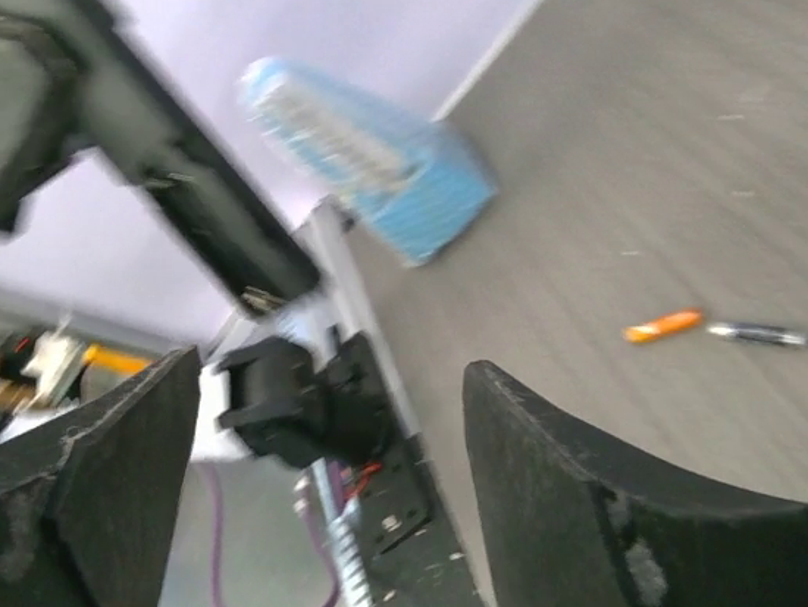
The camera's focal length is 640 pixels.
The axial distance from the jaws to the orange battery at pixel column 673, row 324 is 15 cm.
